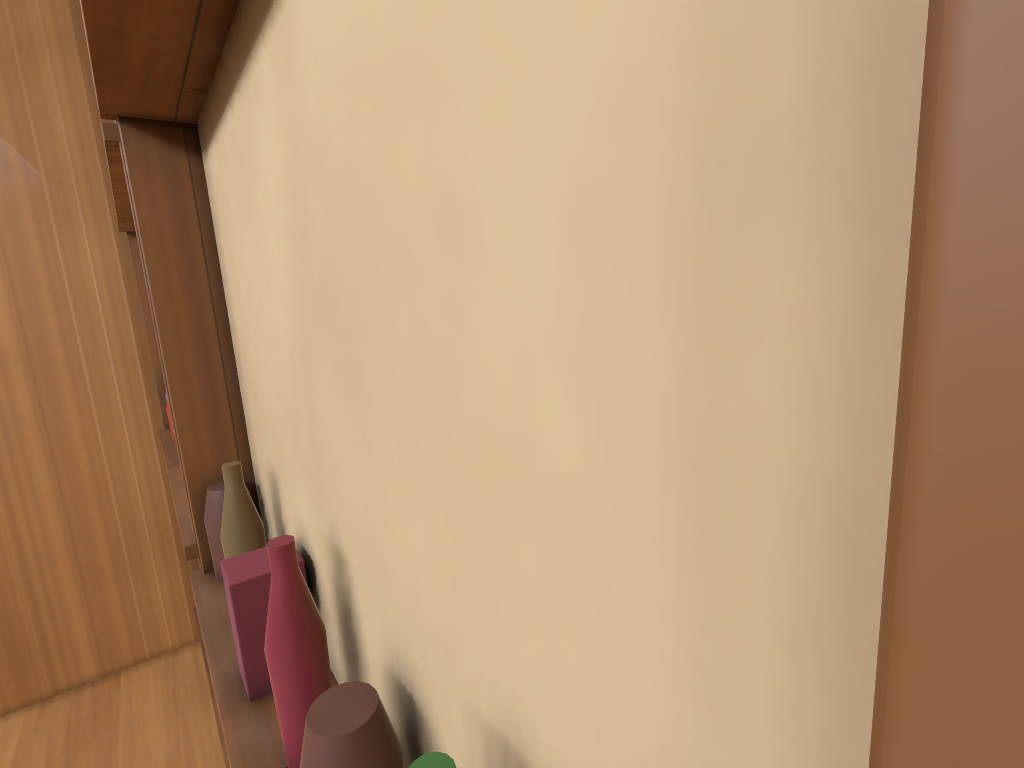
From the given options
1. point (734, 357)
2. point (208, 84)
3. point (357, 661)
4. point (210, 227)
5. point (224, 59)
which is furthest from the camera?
point (210, 227)

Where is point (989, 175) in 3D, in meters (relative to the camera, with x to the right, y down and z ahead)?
(0.018, -0.008, 0.019)

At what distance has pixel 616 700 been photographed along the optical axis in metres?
0.199

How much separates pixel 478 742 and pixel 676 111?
342 mm

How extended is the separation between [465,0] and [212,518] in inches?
33.68

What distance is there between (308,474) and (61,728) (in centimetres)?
210.9

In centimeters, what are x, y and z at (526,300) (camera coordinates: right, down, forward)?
(0.6, -3.3, 20.4)

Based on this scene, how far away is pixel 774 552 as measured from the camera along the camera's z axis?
0.446 ft

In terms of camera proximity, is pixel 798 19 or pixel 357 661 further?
pixel 357 661

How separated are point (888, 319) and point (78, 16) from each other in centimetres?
258.8

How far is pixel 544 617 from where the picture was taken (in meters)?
0.230

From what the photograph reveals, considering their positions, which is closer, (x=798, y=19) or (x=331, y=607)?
(x=798, y=19)

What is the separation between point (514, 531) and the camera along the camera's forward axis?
0.239m

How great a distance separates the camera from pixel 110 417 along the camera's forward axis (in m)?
1.932

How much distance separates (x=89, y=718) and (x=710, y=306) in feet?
8.446

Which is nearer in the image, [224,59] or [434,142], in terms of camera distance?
[434,142]

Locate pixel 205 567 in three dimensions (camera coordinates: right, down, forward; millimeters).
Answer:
(-522, 313, 876)

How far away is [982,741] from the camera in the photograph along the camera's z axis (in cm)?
2.2

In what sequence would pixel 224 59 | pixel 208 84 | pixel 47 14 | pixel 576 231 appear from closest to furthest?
1. pixel 576 231
2. pixel 224 59
3. pixel 208 84
4. pixel 47 14

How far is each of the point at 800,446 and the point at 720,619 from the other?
0.203 feet

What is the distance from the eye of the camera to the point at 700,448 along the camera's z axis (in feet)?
0.491

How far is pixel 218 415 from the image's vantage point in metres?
0.861

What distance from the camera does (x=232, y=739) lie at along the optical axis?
1.774ft
